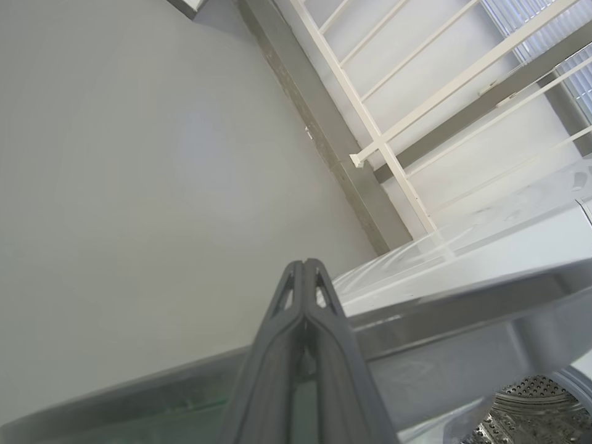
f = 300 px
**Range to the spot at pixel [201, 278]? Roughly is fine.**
Approximately 0.70 metres.

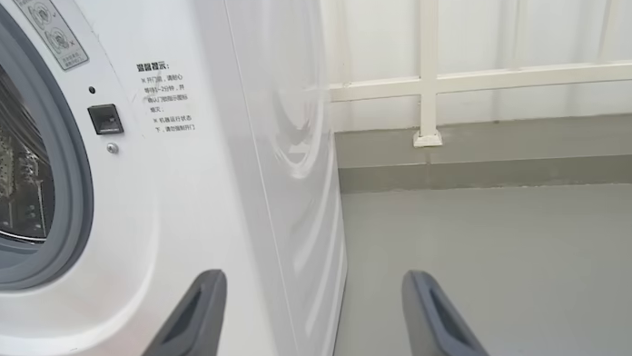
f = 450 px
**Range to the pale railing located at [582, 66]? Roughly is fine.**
Approximately 0.98 metres.

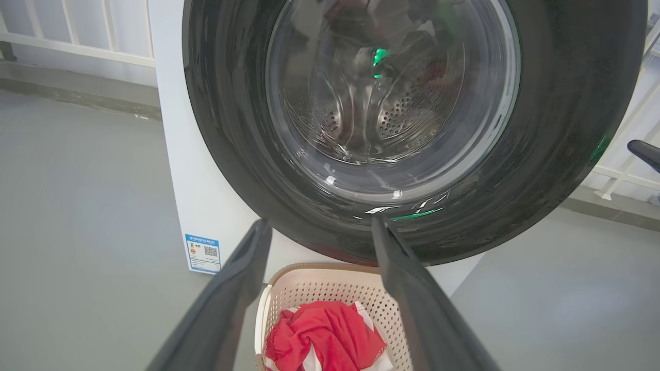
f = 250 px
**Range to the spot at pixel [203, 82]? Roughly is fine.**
Approximately 0.29 metres.

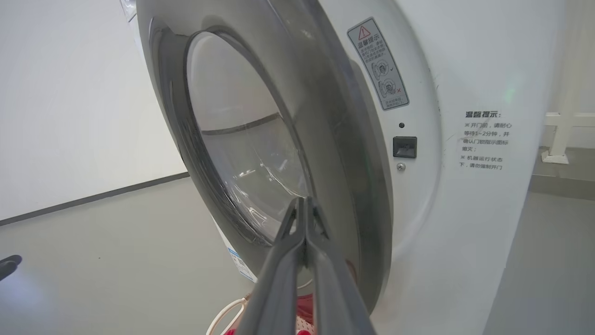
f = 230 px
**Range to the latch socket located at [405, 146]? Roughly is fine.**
Approximately 0.21 metres.

